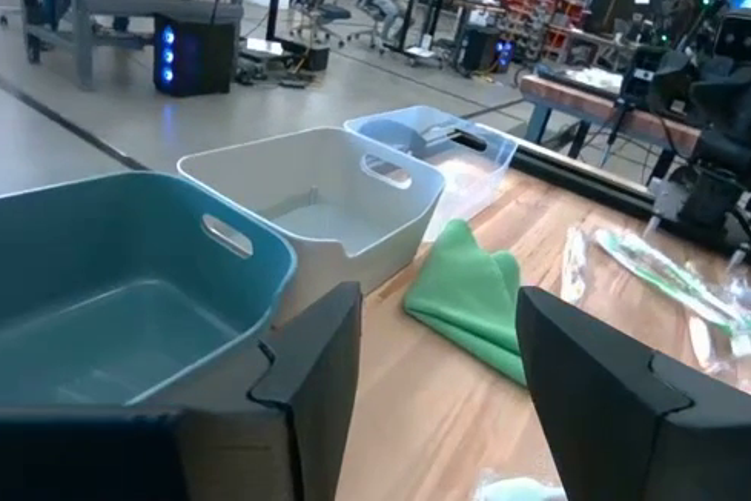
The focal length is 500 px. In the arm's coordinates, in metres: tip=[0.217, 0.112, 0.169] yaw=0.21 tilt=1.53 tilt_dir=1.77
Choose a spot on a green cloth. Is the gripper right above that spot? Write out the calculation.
Green cloth: pixel (461, 295)
Spot straight below the gripper: below the picture
Offset right in the picture ~ 0.074 m
Offset up in the picture ~ 0.257 m
Picture right, in the arm's axes = (cos(yaw), sin(yaw)) = (cos(0.21), sin(0.21)) = (0.978, 0.208)
Picture up, in the arm's axes = (-sin(yaw), cos(yaw)) = (-0.208, 0.978)
Move = offset right * picture right + offset up * picture up = 0.074 * (0.978, 0.208) + 0.257 * (-0.208, 0.978) = (0.019, 0.267) m
New position = tip + move = (0.217, 0.112) + (0.019, 0.267) = (0.236, 0.379) m
Length of the move = sqrt(0.019**2 + 0.267**2) = 0.268 m
Lined up (within 0.02 m)? 0.268 >= 0.02, so no
